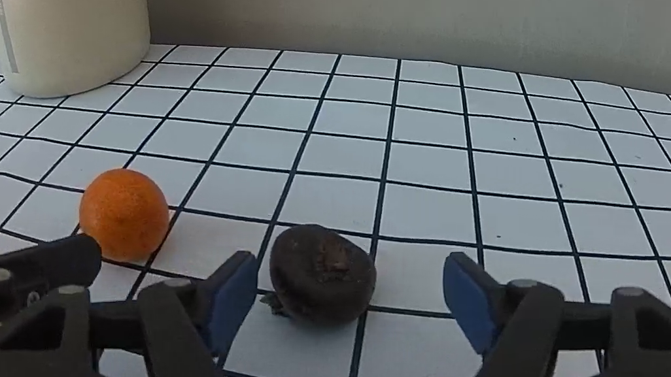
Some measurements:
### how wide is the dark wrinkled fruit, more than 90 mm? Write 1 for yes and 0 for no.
0

